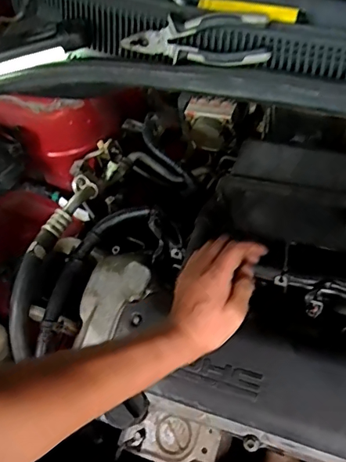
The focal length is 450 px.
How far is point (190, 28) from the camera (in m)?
0.53
